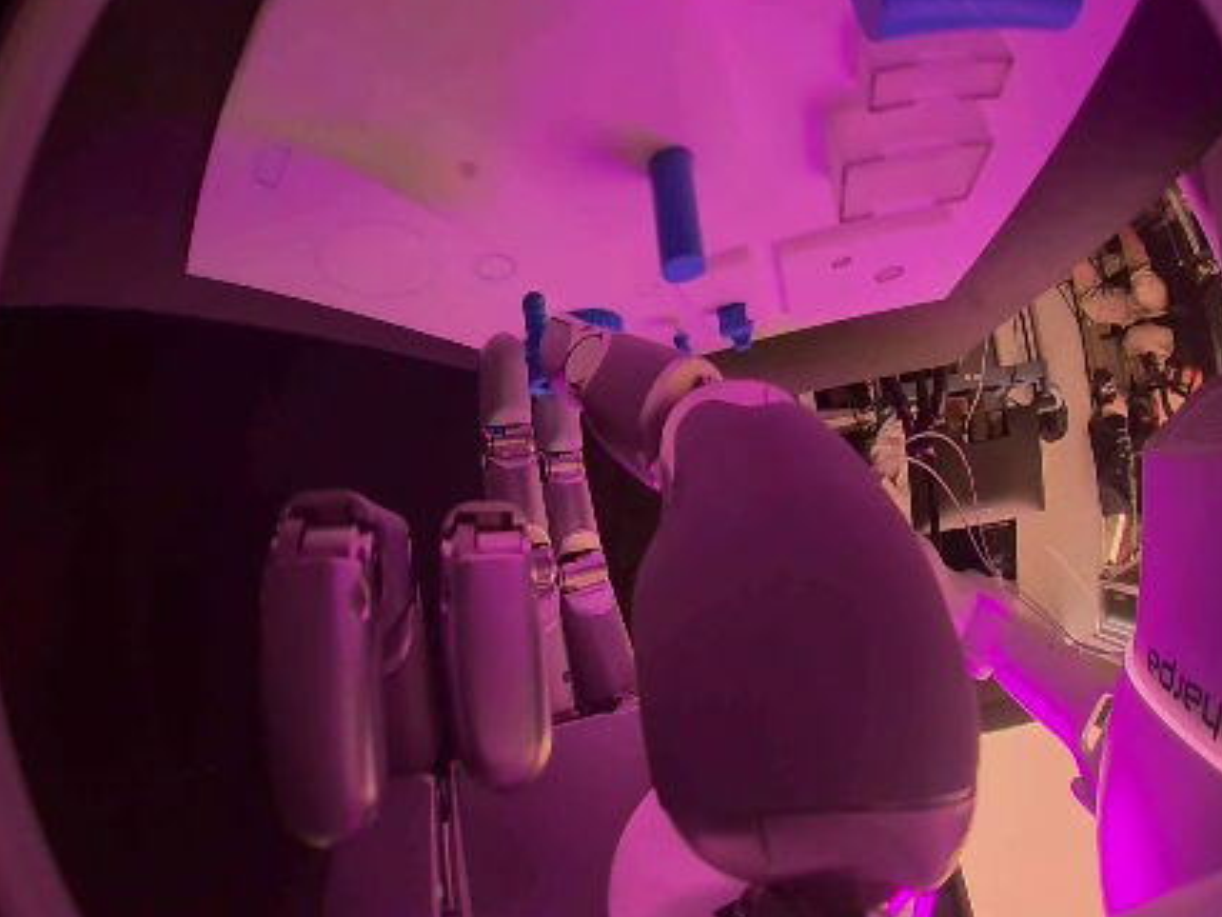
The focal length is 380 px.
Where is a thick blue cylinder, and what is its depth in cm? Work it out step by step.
Position in the image: (672, 169)
Opposite edges: (668, 150), (684, 281)
Span in the image = √((684 - 668)² + (281 - 150)²) = 132 px
Physical span ≈ 4.3 cm
Distance = focal length · physical span / span in the image = 380 · 4.3 / 132 = 12.4 cm
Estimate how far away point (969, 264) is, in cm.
22.6
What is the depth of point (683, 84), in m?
0.102
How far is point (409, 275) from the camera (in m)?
0.175
